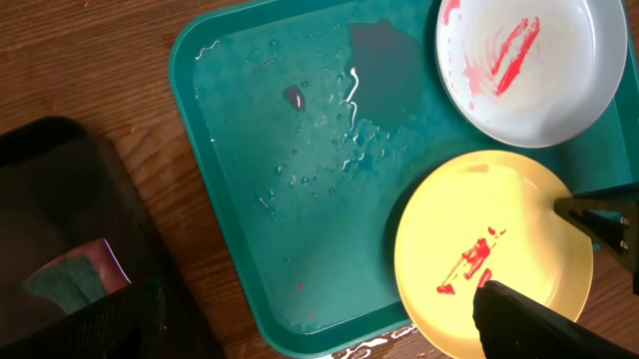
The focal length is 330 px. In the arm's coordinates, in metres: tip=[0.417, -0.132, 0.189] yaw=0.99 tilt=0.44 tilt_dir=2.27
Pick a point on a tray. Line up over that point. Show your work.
Tray: at (312, 180)
Spot straight below the gripper: (289, 209)
Offset right in the image ≈ 0.020 m
Offset up in the image ≈ 0.025 m
Image right, in the arm's axes = (cos(yaw), sin(yaw)) = (cos(0.99), sin(0.99)) = (0.549, 0.836)
Image up, in the arm's axes = (-sin(yaw), cos(yaw)) = (-0.836, 0.549)
Move = offset right · image right + offset up · image up = 0.020 · (0.549, 0.836) + 0.025 · (-0.836, 0.549) = (-0.010, 0.030) m
Goal = tip + move = (0.417, -0.132) + (-0.010, 0.030) = (0.407, -0.102) m
Distance to move = √((-0.010)² + 0.030²) = 0.032 m
Lined up already (within 0.02 m)? 0.032 ≥ 0.02, so no
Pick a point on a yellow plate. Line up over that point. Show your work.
Yellow plate: at (482, 232)
Spot straight below the gripper: (289, 209)
Offset right in the image ≈ 0.181 m
Offset up in the image ≈ -0.022 m
Image right, in the arm's axes = (cos(yaw), sin(yaw)) = (cos(0.99), sin(0.99)) = (0.549, 0.836)
Image up, in the arm's axes = (-sin(yaw), cos(yaw)) = (-0.836, 0.549)
Move = offset right · image right + offset up · image up = 0.181 · (0.549, 0.836) + (-0.022) · (-0.836, 0.549) = (0.118, 0.139) m
Goal = tip + move = (0.417, -0.132) + (0.118, 0.139) = (0.535, 0.007) m
Distance to move = √(0.118² + 0.139²) = 0.182 m
Lined up already (within 0.02 m)? 0.182 ≥ 0.02, so no
